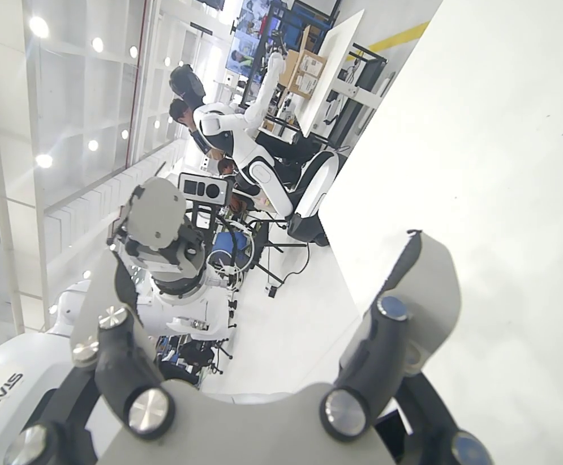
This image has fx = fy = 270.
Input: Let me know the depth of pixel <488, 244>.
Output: 25.8 centimetres.
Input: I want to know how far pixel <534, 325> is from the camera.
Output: 20.6 centimetres.
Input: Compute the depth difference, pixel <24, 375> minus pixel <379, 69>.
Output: -190.8 centimetres.
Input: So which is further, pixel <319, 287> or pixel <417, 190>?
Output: Pixel <319, 287>.
